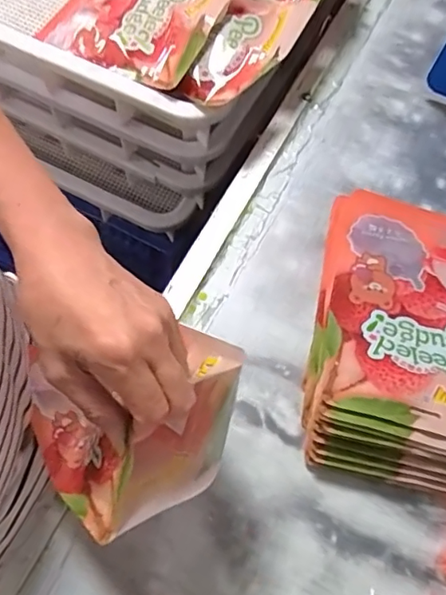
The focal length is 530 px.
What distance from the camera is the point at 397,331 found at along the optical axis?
455 mm

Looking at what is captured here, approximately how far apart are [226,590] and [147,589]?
6.0 cm

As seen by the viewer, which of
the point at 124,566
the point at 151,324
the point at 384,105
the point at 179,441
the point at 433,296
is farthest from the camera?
the point at 384,105

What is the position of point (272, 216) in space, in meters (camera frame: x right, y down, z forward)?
(0.049, -0.082, 0.543)

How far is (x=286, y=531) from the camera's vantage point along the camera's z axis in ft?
1.380

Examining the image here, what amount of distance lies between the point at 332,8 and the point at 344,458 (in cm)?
51.0

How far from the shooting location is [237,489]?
429 mm

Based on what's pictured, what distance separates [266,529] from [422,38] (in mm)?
587

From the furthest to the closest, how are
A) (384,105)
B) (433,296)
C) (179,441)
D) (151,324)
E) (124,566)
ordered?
(384,105)
(433,296)
(124,566)
(179,441)
(151,324)

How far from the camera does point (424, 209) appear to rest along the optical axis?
55.7 centimetres

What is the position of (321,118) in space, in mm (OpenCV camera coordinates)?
(107, -196, 600)

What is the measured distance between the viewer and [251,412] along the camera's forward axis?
0.453m

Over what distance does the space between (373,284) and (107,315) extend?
0.910 ft

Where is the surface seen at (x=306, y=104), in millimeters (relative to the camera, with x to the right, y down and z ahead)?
(91, -212, 601)

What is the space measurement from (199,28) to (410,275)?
13.12 inches

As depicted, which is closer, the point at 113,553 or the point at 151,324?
the point at 151,324

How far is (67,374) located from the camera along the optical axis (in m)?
0.286

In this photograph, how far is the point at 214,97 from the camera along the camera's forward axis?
54.7 cm

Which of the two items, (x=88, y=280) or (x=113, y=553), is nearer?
(x=88, y=280)

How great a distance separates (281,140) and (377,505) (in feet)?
1.191

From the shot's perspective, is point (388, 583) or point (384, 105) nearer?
point (388, 583)

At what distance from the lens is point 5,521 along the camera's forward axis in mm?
381

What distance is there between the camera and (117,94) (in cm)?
55.9
